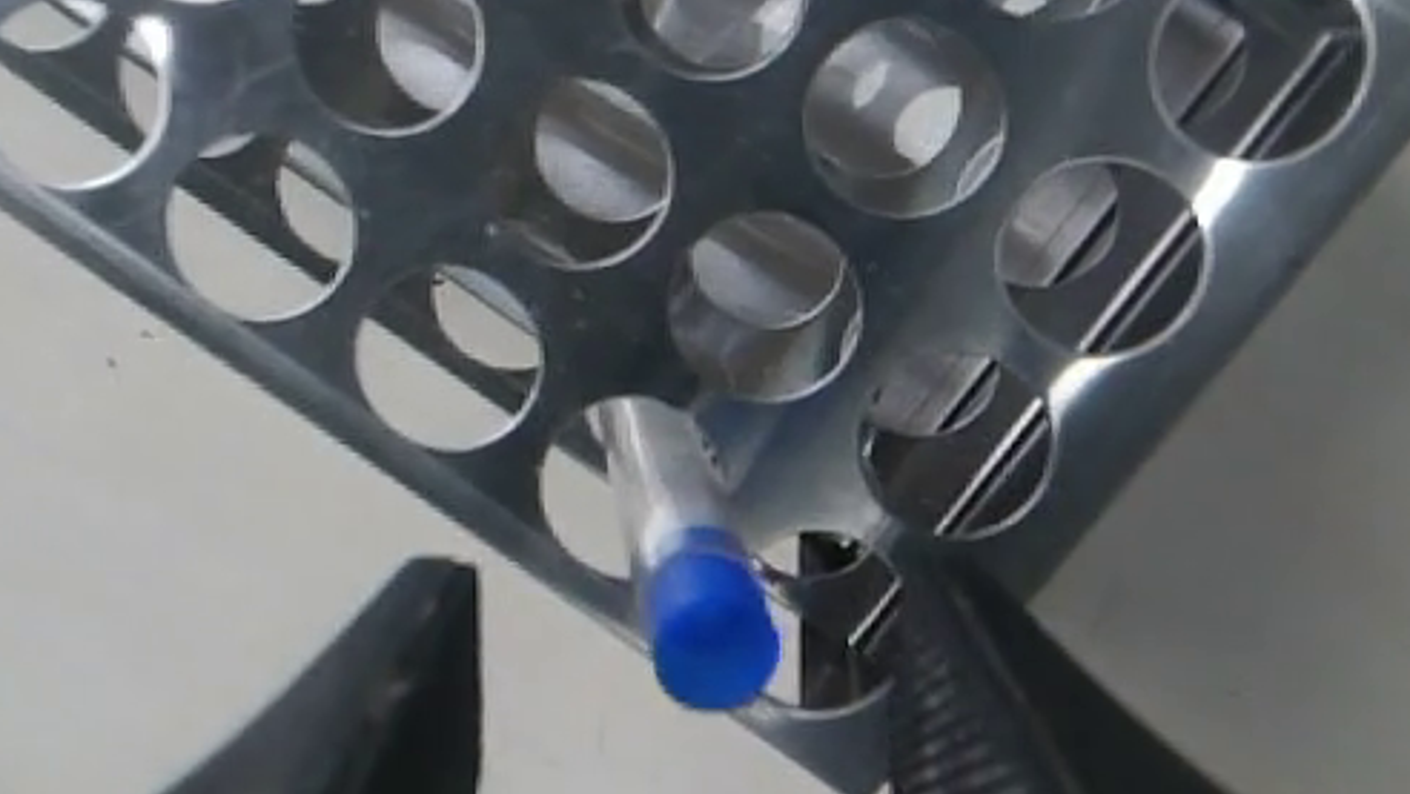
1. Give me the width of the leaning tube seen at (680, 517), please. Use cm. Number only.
1.1
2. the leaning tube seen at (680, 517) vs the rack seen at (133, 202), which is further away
rack
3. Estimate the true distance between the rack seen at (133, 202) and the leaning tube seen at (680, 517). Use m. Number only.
0.073
